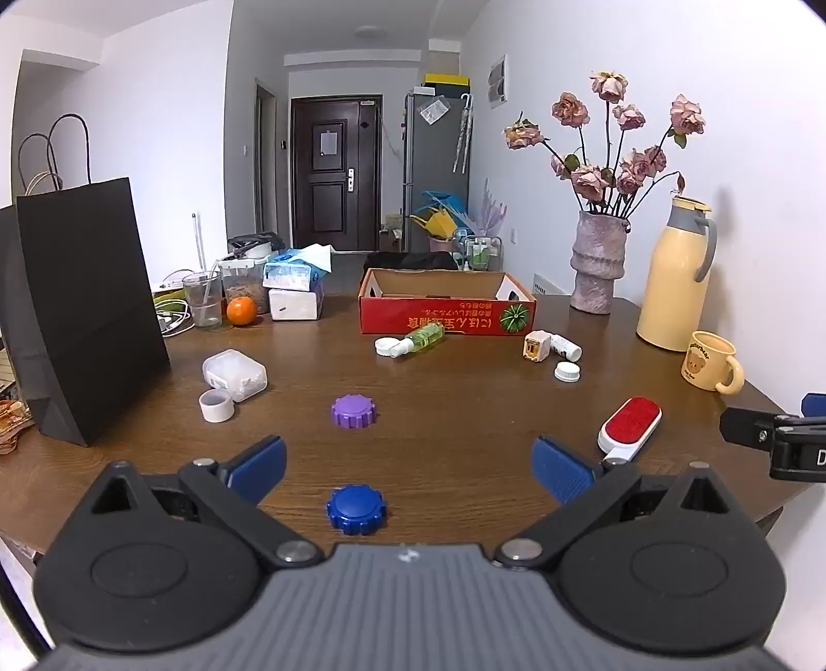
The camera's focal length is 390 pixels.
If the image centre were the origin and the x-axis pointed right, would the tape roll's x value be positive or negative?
negative
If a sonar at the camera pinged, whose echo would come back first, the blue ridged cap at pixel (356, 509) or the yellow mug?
the blue ridged cap
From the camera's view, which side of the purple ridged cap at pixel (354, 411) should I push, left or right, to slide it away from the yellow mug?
right
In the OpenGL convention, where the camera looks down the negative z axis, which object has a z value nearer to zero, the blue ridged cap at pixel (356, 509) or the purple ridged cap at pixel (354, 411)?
the blue ridged cap
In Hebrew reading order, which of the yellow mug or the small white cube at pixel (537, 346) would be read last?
the small white cube
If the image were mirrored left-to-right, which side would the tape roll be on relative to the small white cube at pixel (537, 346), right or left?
right
